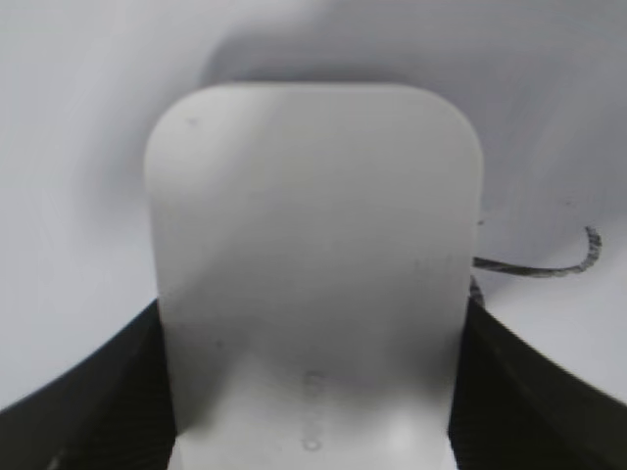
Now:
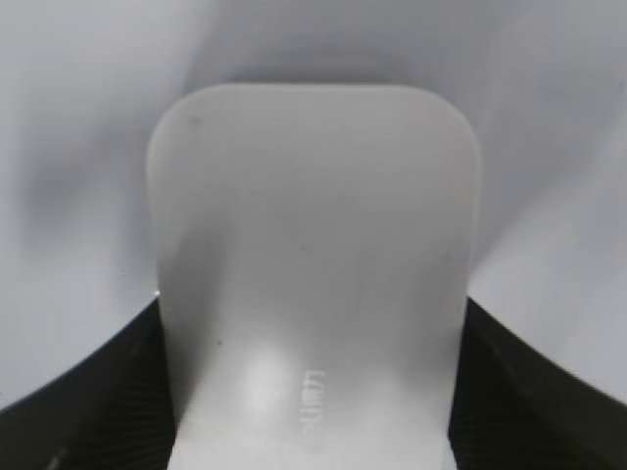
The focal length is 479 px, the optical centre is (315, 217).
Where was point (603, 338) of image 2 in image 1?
out of view
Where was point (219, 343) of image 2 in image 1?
moved
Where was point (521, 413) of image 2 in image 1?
on the gripper
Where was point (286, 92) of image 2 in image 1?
moved
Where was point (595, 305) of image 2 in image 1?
out of view
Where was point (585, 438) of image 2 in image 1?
on the gripper
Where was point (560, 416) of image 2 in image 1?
on the gripper
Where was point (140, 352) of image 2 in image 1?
on the gripper
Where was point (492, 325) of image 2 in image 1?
on the gripper
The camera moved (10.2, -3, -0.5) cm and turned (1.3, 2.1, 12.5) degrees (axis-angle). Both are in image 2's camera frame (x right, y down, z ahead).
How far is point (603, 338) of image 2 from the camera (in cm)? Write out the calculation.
Same point in image 1: out of view, so can't triangulate
Estimated depth ≈ 16.6 cm
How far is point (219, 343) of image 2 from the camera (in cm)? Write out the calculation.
Same point in image 1: it moved, so can't triangulate
Estimated depth ≈ 10.1 cm
